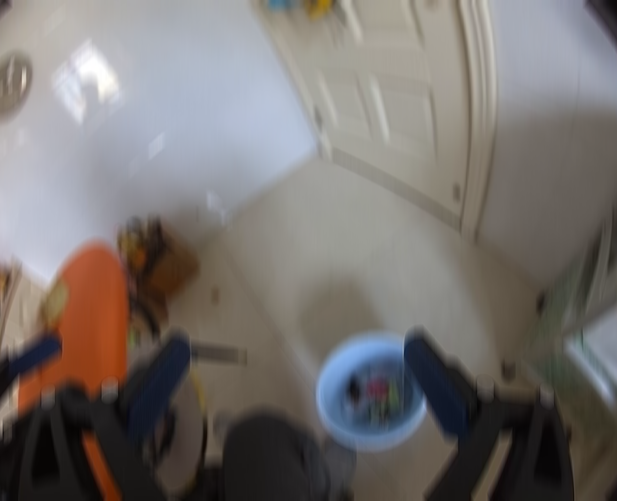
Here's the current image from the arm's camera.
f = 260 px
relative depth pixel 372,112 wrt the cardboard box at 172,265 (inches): -8.4
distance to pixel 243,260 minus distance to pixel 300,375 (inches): 15.6
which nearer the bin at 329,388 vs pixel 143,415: pixel 143,415
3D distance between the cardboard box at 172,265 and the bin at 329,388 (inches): 37.2
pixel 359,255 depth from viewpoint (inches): 40.0
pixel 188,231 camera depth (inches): 52.3
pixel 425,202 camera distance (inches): 41.4
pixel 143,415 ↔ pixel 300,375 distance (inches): 33.0
